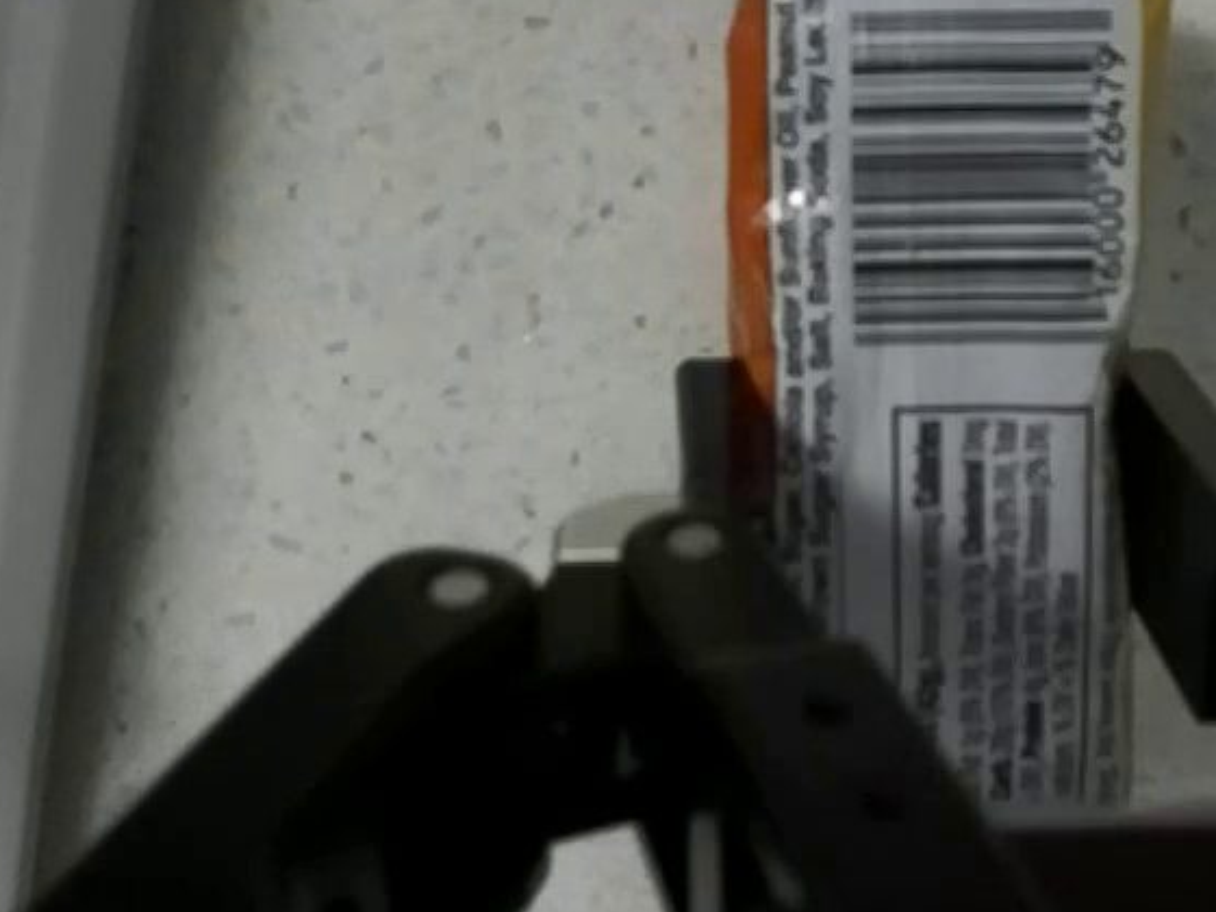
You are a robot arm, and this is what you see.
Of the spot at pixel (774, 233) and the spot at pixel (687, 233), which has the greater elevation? The spot at pixel (774, 233)
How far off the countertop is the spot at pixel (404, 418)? Approx. 0.0 cm
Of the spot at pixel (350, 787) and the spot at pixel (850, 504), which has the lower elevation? The spot at pixel (850, 504)
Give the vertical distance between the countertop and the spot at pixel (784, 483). Approx. 6.8 cm
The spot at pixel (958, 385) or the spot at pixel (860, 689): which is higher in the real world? The spot at pixel (860, 689)
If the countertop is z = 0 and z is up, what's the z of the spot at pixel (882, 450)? Approx. 6.9 cm
